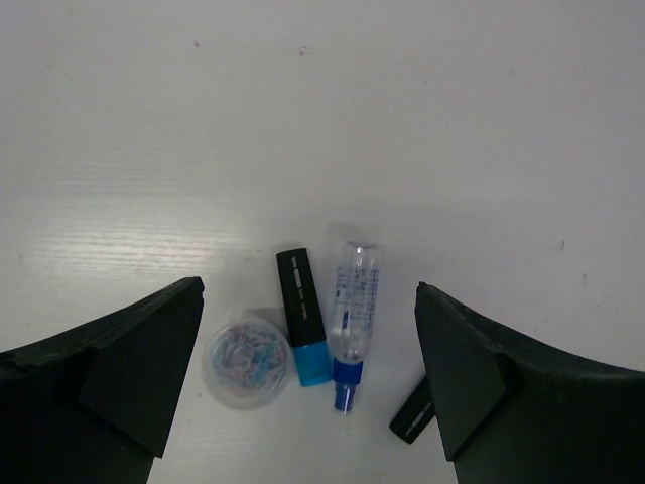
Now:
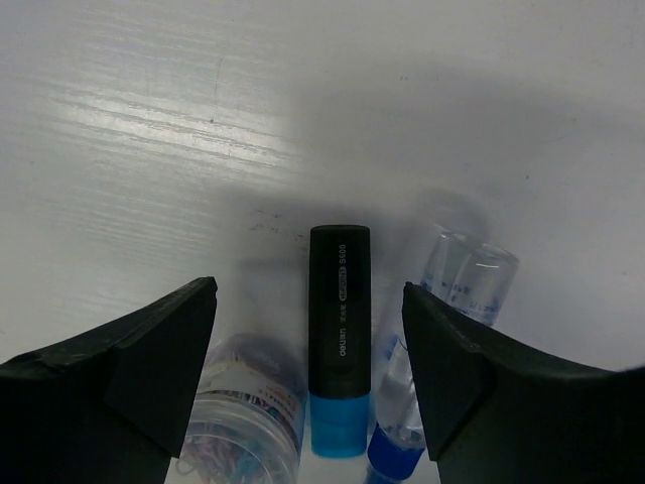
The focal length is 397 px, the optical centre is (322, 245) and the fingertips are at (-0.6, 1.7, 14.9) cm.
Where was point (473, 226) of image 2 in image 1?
[357, 234]
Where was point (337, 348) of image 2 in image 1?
[301, 314]
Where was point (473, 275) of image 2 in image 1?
[366, 261]
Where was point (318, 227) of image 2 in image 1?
[280, 253]
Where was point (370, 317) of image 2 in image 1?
[316, 293]
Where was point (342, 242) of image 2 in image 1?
[292, 256]
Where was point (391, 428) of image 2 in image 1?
[341, 354]
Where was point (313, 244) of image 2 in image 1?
[279, 261]
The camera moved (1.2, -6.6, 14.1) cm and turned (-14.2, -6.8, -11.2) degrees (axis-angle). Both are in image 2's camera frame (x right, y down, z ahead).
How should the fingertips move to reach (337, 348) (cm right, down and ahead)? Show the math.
Match in image 1: (301, 314)
Lens distortion: small
Corrected for the turn = (301, 314) rotated by (14.2, 6.8, 11.2) degrees = (345, 215)
Disparity in y = 215 - 348 = -133 px
Pixels from centre = 215 - 245 = -30 px
Depth = (focal length · move down - pixels from centre · move ahead) / disparity = (397 · (-6.6) - (-30) · 14.1) / (-133) = (-2620.2 - (-423)) / (-133) = -2197.2 / (-133) = 16.5 cm
Right of the camera = (x - centre x) · depth / focal length = (337 - 322) · 16.5 / 397 = 0.6 cm
Down from the camera = (y - centre y) · depth / focal length = (348 - 245) · 16.5 / 397 = 4.3 cm
From the fingertips = (right, down, depth) - fingertips = (0.6, 4.3, 16.5) - (-0.6, 1.7, 14.9) = (1.2, 2.6, 1.6) cm
Between the fingers? no
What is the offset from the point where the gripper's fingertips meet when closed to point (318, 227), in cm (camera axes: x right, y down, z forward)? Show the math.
Match in image 1: (280, 253)
Lens distortion: small
Corrected for the turn = (280, 253) rotated by (14.2, 6.8, 11.2) degrees = (336, 150)
Disparity in y = 150 - 227 = -77 px
Pixels from centre = 150 - 245 = -95 px
Depth = (focal length · move down - pixels from centre · move ahead) / disparity = (397 · (-6.6) - (-95) · 14.1) / (-77) = (-2620.2 - (-1339.5)) / (-77) = -1280.7 / (-77) = 16.6 cm
Right of the camera = (x - centre x) · depth / focal length = (318 - 322) · 16.6 / 397 = -0.2 cm
Down from the camera = (y - centre y) · depth / focal length = (227 - 245) · 16.6 / 397 = -0.8 cm
From the fingertips = (right, down, depth) - fingertips = (-0.2, -0.8, 16.6) - (-0.6, 1.7, 14.9) = (0.4, -2.5, 1.7) cm
Between the fingers? no
